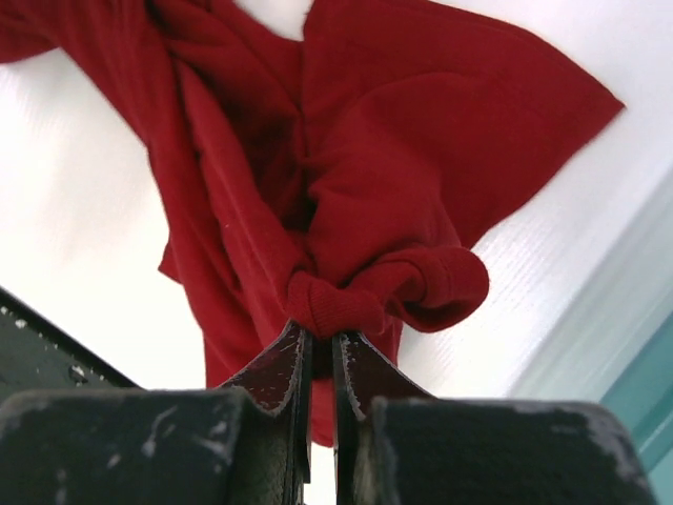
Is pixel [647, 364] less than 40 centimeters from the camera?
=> Yes
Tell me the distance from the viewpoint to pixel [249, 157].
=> ~24.8 centimeters
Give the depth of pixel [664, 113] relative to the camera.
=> ~21.7 centimeters
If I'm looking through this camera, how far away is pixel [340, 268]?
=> ~16.6 centimeters
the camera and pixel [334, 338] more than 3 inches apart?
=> Yes
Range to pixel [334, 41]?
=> ~23.7 centimeters
